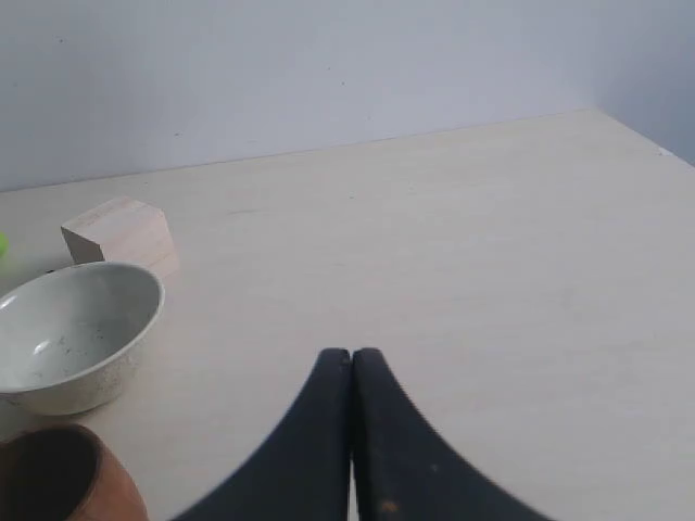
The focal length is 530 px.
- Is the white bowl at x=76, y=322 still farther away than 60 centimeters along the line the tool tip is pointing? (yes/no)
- no
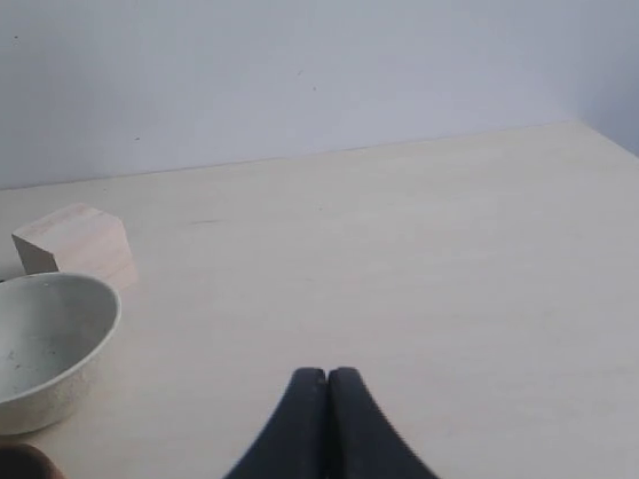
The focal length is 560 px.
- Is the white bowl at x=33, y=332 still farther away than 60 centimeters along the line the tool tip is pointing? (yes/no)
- no
